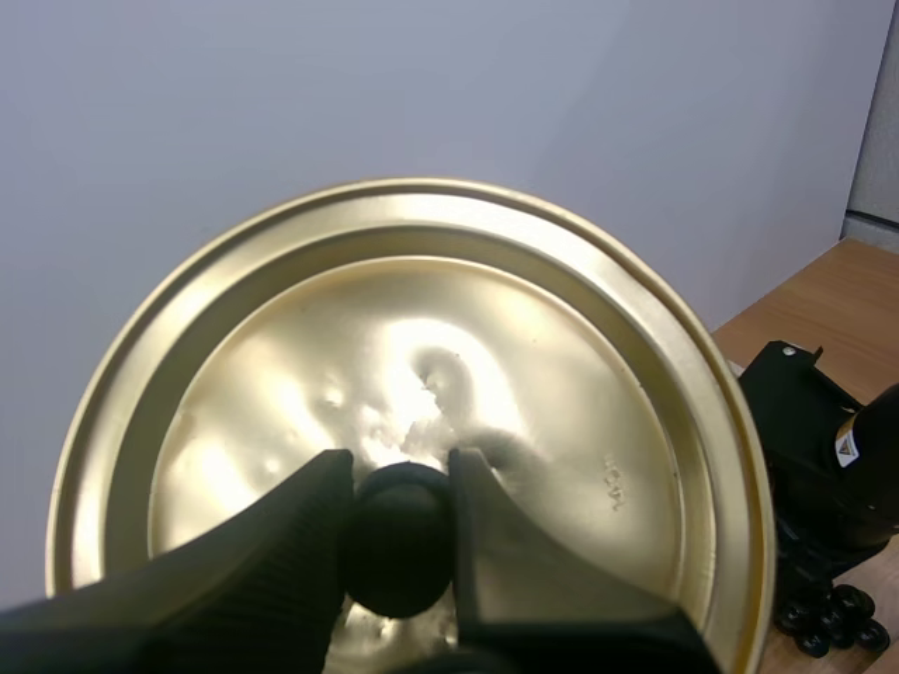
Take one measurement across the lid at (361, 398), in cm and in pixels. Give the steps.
Physical span: about 16.0 cm
Endpoints: (99, 369), (758, 444)
Apparent span = sqrt((758 - 99)^2 + (444 - 369)^2) = 663 px
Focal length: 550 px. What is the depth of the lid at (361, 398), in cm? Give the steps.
Depth = focal length * physical span / apparent span = 550 * 16.0 / 663 = 13.3 cm
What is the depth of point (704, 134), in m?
0.478
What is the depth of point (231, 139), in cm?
29.2
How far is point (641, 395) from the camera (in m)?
0.140
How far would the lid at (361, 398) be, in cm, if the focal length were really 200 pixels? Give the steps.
Depth = focal length * physical span / apparent span = 200 * 16.0 / 663 = 4.8 cm
